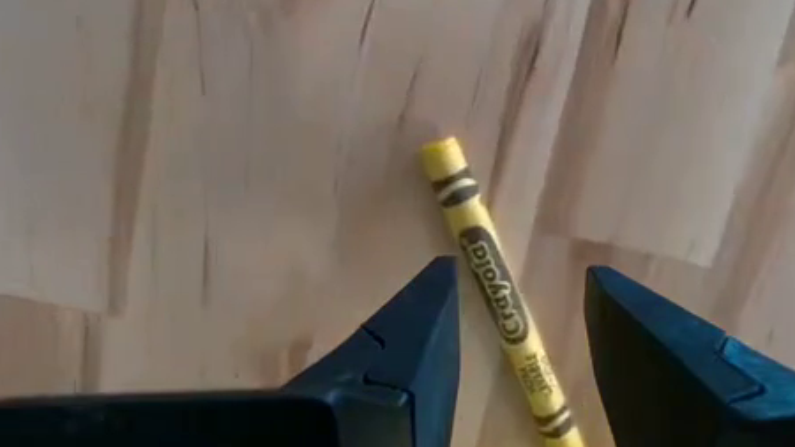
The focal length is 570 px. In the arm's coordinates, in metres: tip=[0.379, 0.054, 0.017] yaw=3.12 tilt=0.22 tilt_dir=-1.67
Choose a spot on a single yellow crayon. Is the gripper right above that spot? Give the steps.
Single yellow crayon: at (500, 304)
Where the gripper would land: (526, 252)
Error right in the picture: about -0.006 m
Error up in the picture: about -0.012 m
Picture right, in the arm's axes = (cos(yaw), sin(yaw)) = (cos(3.12), sin(3.12)) = (-1.000, 0.022)
Picture up, in the arm's axes = (-sin(yaw), cos(yaw)) = (-0.022, -1.000)
Move = error right * picture right + error up * picture up = -0.006 * (-1.000, 0.022) + (-0.012) * (-0.022, -1.000) = (0.006, 0.012) m
Target = tip + move = (0.379, 0.054) + (0.006, 0.012) = (0.385, 0.066) m
Length of the move = sqrt(0.006^2 + 0.012^2) = 0.013 m
Lined up (within 0.02 m)? 0.013 < 0.02, so yes
